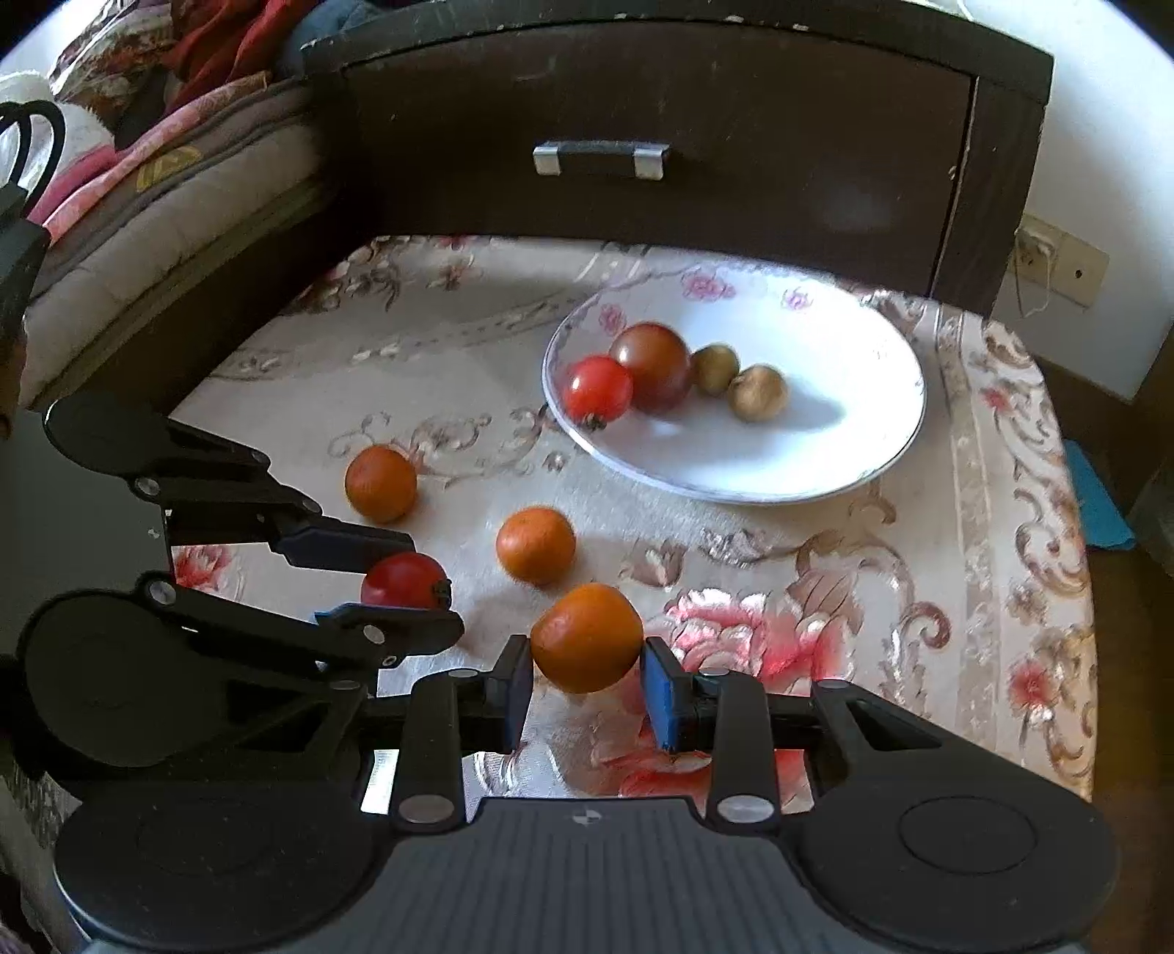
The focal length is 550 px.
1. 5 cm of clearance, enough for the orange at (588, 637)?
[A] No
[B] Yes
[B] Yes
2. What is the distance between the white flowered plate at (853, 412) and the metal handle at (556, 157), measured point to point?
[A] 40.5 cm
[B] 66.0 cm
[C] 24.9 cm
[C] 24.9 cm
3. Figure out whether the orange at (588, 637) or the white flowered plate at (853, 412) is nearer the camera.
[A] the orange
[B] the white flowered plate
[A] the orange
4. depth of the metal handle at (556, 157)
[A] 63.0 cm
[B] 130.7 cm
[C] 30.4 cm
[C] 30.4 cm
